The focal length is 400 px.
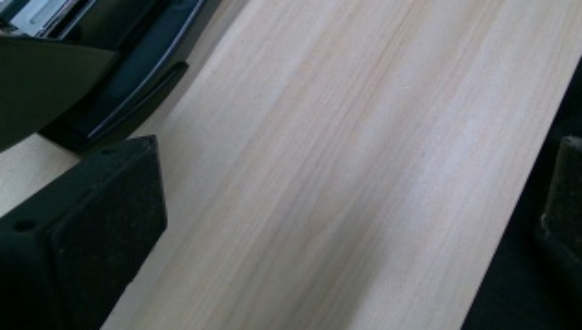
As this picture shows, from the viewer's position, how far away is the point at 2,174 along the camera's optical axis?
0.497 feet

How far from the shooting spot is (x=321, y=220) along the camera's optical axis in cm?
15.2

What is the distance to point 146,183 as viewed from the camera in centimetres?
8.9

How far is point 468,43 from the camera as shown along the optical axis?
16.7 cm

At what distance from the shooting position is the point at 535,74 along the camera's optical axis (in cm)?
16.5

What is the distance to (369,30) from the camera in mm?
166

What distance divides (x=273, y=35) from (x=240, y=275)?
95 mm

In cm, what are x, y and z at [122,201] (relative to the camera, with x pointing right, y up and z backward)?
(-3.2, -0.7, -7.9)

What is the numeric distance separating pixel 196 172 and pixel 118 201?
75 mm

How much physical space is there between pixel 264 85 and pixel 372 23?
55 millimetres

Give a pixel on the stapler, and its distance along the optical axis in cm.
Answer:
[122, 13], 13.4 cm

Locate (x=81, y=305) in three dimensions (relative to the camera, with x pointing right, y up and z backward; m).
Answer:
(-0.034, -0.023, -0.069)

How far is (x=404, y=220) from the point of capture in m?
0.153

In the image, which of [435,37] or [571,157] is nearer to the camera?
[571,157]

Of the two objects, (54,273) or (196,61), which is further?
(196,61)

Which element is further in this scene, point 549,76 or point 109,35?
point 549,76

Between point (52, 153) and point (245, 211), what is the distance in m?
0.074

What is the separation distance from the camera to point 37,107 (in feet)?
0.357
